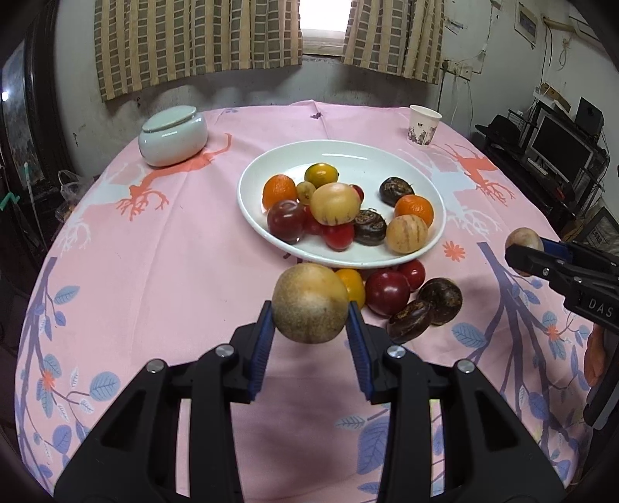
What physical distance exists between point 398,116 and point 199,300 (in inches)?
25.16

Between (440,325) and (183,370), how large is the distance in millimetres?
213

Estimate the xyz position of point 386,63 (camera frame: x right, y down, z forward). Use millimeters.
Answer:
(305, -724, 701)

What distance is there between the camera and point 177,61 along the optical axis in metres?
0.644

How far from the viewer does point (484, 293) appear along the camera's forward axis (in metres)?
0.216

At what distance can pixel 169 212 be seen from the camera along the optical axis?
268 millimetres

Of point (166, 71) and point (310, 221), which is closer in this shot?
point (310, 221)

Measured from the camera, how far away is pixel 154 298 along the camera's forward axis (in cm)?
19.2

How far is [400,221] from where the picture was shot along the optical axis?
0.209m

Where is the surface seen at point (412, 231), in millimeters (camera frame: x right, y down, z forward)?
(93, -13, 203)

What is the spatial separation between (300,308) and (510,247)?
0.159m

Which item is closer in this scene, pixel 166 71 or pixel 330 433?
pixel 330 433

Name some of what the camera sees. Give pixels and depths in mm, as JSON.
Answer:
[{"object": "pink tablecloth", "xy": [162, 271], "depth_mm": 212}, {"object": "round tan-brown fruit", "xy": [309, 304], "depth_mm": 102}, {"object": "lidded pale ceramic jar", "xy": [173, 135], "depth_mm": 319}, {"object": "white oval plate", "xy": [348, 154], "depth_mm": 358}, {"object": "paper cup", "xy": [422, 126], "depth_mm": 405}]

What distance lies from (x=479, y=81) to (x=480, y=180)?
3.686ft

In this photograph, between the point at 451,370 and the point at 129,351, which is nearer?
the point at 451,370

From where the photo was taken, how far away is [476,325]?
0.628 feet

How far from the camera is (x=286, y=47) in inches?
26.58

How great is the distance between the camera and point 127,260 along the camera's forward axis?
0.700 feet
